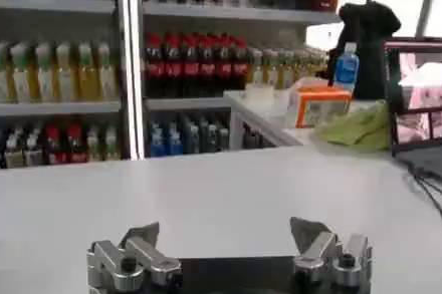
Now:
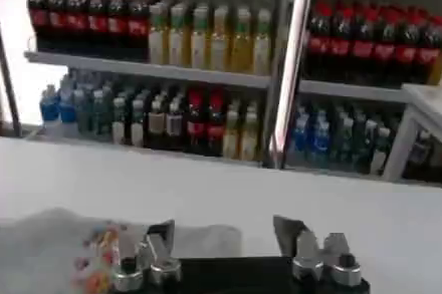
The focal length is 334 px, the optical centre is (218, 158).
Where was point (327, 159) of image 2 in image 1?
hidden
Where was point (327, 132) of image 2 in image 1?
[180, 141]
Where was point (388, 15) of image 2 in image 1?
[206, 41]
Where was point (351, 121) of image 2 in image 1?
[196, 128]
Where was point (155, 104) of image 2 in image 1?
[10, 143]
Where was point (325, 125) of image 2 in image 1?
[177, 135]
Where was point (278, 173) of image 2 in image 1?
[123, 161]
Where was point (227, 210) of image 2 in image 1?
[85, 189]
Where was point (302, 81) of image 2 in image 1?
[149, 101]
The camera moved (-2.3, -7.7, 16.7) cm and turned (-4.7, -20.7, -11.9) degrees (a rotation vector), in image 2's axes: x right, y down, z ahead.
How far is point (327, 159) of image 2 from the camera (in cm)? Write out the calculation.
Same point in image 1: hidden, so can't triangulate
Depth by eye ≈ 125.6 cm
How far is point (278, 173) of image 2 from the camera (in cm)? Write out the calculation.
Same point in image 1: (123, 161)
Lens distortion: small
Corrected for the turn = (123, 161) rotated by (4.7, 20.7, 11.9) degrees = (249, 127)
Shift in y = 127 − 173 = -46 px
Pixels from centre = 127 − 158 = -31 px
Depth = (focal length × move down − pixels from centre × move ahead) / shift = (334 × (-7.7) − (-31) × 16.7) / (-46) = (-2571.8 − (-517.7)) / (-46) = -2054.1 / (-46) = 44.7 cm
